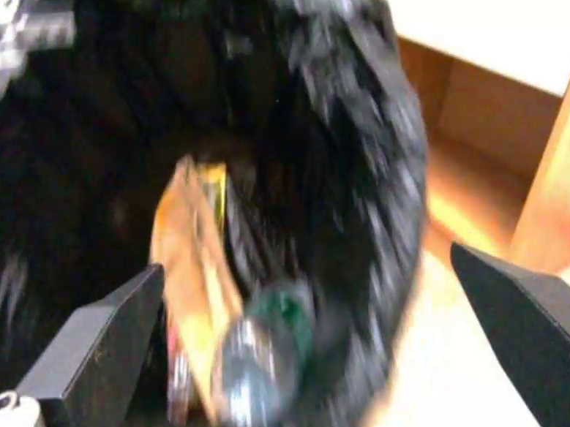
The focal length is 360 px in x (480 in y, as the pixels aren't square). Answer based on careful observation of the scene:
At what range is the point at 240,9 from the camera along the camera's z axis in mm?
259

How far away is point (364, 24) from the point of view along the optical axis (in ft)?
0.678

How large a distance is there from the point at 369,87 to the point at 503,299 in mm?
122

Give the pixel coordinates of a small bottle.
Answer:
(258, 360)

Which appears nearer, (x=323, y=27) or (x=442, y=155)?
(x=323, y=27)

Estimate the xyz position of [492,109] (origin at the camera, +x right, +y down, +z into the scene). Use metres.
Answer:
(0.475, -0.179, 0.831)

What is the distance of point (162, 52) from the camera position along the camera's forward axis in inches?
11.21

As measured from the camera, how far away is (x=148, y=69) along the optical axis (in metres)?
0.291

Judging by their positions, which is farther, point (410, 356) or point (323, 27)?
point (410, 356)

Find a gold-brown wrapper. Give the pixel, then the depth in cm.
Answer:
[192, 257], 33.3 cm

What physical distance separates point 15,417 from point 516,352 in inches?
4.60

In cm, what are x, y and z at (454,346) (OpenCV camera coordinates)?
(24.9, 14.7, 53.2)

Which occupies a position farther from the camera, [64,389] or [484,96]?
[484,96]

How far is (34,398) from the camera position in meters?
0.072

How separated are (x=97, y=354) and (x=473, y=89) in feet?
3.129

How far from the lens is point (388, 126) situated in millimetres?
191

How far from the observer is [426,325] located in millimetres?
557

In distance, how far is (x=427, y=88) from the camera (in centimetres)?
87.3

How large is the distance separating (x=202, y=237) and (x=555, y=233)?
57.3 centimetres
